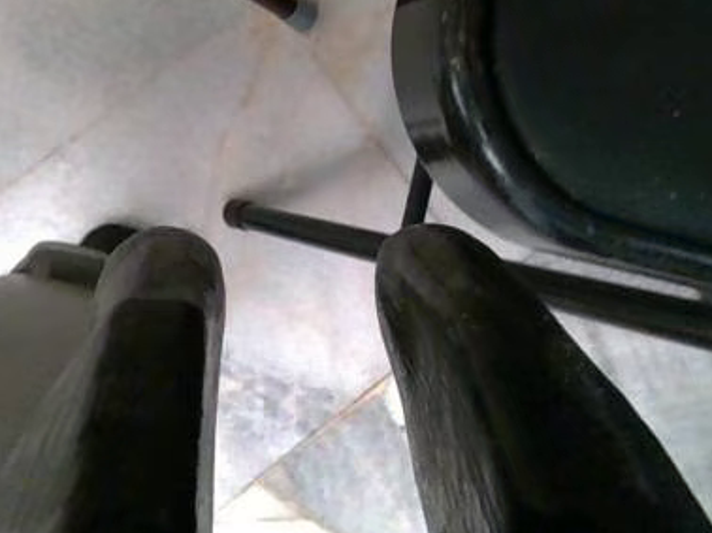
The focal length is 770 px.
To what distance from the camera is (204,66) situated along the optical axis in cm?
58.3

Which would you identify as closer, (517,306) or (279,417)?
(517,306)

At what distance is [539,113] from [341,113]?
401mm

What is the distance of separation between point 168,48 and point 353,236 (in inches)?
8.69

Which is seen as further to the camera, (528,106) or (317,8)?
(317,8)

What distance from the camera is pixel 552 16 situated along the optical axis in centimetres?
22.0

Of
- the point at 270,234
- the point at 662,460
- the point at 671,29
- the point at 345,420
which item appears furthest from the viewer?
the point at 345,420

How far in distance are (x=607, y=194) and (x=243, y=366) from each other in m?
0.44

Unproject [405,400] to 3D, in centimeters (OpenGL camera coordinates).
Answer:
(0.6, -1.6, -9.6)

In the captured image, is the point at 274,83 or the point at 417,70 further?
the point at 274,83

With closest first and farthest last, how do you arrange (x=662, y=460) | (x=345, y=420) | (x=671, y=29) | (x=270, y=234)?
(x=662, y=460), (x=671, y=29), (x=270, y=234), (x=345, y=420)

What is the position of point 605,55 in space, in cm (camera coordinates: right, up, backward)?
(7.0, 6.0, -22.2)

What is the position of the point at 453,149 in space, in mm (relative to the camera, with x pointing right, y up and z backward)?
(28, 35, -229)

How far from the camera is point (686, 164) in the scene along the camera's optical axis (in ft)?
0.76

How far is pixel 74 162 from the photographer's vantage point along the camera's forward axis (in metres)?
0.57

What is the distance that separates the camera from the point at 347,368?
2.101ft

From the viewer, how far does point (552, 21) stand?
0.722ft

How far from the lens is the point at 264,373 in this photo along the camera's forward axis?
2.069 feet

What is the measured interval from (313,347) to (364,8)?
278 mm

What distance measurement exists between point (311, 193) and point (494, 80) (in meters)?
0.39

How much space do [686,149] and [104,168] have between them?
45.1 cm

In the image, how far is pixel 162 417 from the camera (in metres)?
0.06

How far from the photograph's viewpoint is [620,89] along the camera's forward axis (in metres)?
0.22
